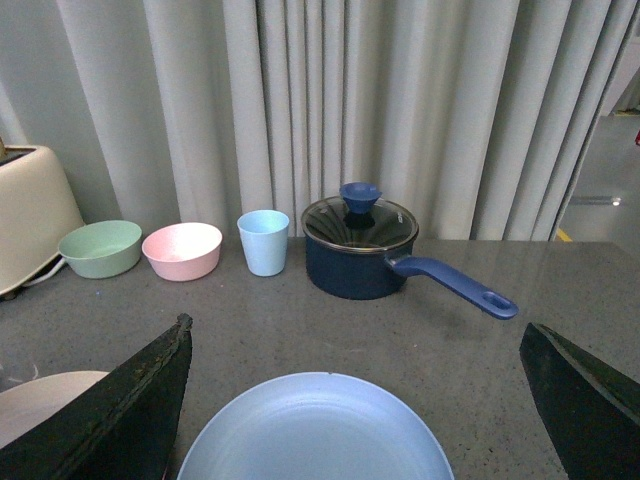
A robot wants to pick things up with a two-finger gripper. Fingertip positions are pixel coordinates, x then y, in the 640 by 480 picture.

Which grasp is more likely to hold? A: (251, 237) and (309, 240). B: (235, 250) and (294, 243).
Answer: B

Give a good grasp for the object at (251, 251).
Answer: [[236, 251], [294, 244]]

